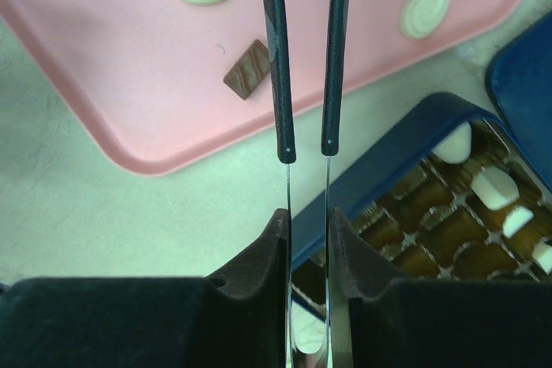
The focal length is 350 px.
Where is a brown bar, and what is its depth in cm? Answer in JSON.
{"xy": [243, 79], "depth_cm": 22.7}
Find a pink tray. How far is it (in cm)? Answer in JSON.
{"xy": [135, 51], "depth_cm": 23.0}
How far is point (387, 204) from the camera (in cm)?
28.0
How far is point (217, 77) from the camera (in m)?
0.24
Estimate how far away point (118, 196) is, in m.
0.28
